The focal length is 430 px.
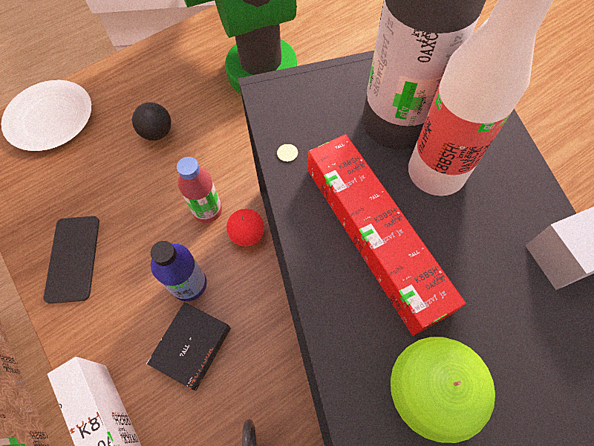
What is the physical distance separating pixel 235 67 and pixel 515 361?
0.684m

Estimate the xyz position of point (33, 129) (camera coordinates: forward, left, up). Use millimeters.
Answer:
(805, 491, 174)

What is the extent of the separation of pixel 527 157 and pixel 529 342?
193 millimetres

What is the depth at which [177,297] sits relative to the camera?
655mm

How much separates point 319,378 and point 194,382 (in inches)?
11.39

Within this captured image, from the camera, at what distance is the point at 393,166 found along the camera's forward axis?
450 millimetres

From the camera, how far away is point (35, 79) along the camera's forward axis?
1.774 meters

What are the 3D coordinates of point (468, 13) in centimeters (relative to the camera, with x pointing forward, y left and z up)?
(31.2, -12.4, 15.1)

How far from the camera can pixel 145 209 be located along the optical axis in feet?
2.407

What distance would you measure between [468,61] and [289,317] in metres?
0.452

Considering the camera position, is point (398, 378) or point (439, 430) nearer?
point (439, 430)

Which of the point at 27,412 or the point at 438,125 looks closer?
the point at 438,125

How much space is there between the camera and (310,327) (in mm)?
381

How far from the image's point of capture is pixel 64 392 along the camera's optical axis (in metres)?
0.526

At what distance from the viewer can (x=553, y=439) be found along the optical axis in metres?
0.340

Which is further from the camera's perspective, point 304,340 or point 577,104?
point 577,104

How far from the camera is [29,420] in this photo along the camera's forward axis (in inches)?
46.34
